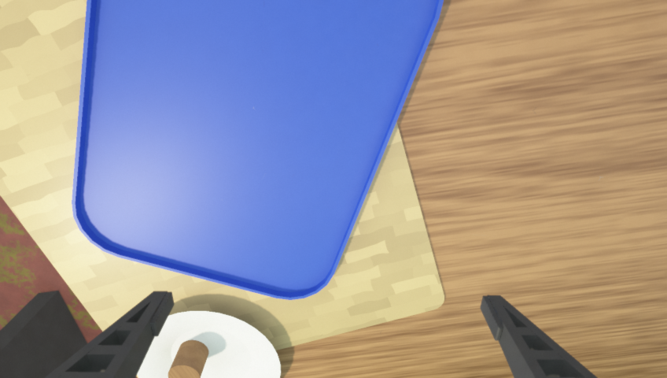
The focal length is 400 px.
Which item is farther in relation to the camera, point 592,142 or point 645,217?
point 645,217

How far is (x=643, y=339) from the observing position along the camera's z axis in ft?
1.333

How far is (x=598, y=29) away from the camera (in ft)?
0.934

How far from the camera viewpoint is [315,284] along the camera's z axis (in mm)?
369

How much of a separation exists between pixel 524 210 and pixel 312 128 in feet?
0.636

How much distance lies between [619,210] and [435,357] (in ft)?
0.722

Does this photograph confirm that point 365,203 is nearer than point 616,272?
Yes

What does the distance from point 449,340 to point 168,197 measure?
0.987ft

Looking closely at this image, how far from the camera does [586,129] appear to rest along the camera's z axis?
0.315m

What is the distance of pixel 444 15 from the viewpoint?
0.919 ft

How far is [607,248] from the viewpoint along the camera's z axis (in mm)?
361

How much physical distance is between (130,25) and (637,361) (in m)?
0.560

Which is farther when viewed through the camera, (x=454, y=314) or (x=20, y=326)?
(x=20, y=326)

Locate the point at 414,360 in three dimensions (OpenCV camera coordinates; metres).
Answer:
(0.084, 0.177, 0.417)

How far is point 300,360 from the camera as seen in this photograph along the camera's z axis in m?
0.416

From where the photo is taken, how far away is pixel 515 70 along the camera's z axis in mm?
296

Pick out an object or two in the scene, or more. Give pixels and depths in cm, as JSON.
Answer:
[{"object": "plate", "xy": [222, 344], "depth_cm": 39.8}, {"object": "cylinder", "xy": [189, 360], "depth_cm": 37.3}, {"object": "tray", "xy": [239, 131], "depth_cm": 30.8}]

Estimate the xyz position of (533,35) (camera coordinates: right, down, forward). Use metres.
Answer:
(0.142, -0.109, 0.286)
